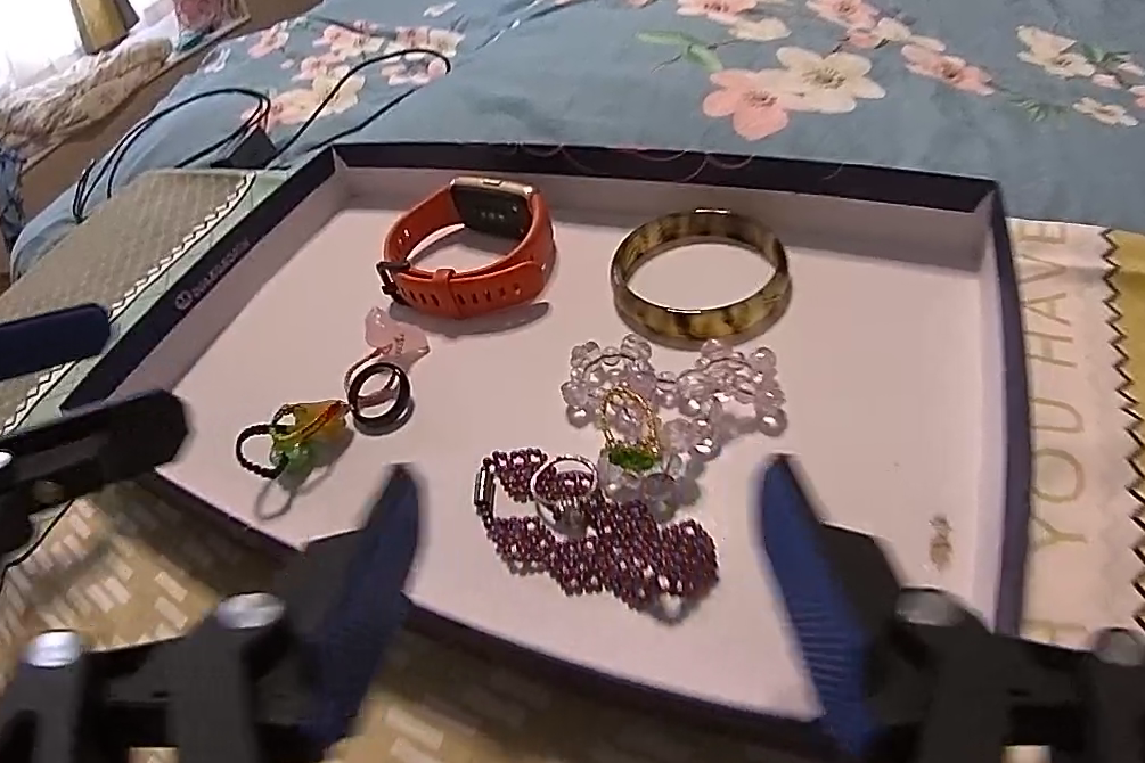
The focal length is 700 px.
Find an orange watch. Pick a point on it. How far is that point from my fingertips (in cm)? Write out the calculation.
Where the fingertips would meet: at (591, 496), depth ≈ 12.9 cm
Orange watch: at (490, 206), depth ≈ 27.8 cm
Ahead = object depth − fingertip depth = 27.8 − 12.9 = 14.9 cm
Right of the fingertips ≈ -3.9 cm
Down from the fingertips ≈ -7.5 cm
Distance = √(ahead² + right² + down²) = √(14.9² + (-3.9)² + (-7.5)²) = 17.1 cm
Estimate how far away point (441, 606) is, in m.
0.17
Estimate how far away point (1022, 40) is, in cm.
60.7
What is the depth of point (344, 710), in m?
0.07
